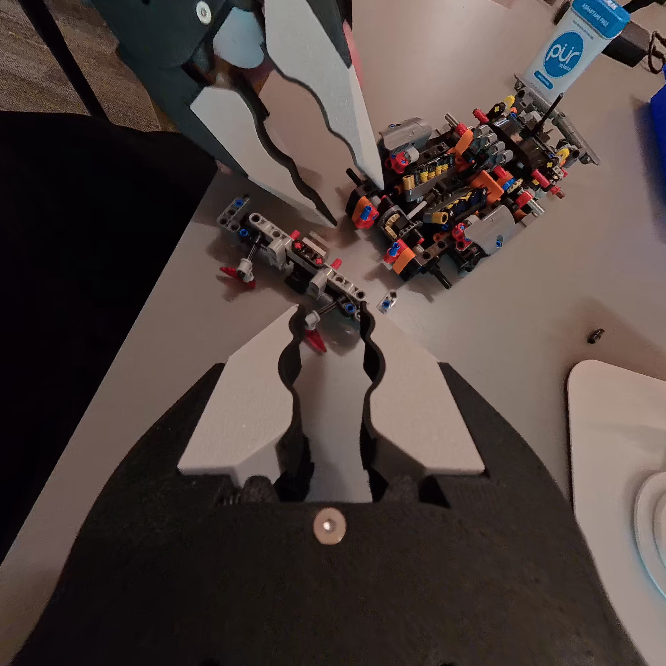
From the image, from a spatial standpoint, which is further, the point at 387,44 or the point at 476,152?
the point at 387,44

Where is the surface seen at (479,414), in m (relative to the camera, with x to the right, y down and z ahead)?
(0.040, 0.022, 0.075)

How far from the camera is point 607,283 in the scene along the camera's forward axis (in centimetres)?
25.6

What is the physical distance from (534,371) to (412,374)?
7.08 inches

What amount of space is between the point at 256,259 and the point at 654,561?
32.6 centimetres

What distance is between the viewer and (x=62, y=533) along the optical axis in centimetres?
13.3

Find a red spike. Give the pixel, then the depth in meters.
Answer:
[315, 339], 0.184 meters

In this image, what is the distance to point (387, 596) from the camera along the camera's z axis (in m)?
0.042

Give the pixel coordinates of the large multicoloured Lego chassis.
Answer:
(461,194)

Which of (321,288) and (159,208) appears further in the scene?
(159,208)

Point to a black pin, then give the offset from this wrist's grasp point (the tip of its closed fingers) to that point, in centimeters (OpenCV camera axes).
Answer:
(594, 335), offset (21.4, 1.7, 7.7)

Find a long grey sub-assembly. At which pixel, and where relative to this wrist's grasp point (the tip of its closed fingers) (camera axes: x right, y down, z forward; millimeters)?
(295, 256), offset (-24, -33, 22)

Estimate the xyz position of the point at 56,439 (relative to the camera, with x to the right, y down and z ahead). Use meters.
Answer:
(-0.147, 0.057, 0.149)

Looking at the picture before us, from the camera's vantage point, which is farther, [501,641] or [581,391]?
[581,391]

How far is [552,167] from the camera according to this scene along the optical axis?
0.228 meters

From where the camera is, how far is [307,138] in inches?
9.27

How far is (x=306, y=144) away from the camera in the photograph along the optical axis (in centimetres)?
23.3

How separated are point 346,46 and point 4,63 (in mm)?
1762

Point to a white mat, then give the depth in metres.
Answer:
(612,432), 0.207 metres

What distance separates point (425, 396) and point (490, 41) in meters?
0.476

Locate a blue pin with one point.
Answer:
(387,303)

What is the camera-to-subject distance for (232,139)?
15.5 centimetres

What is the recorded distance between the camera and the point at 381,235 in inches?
8.74
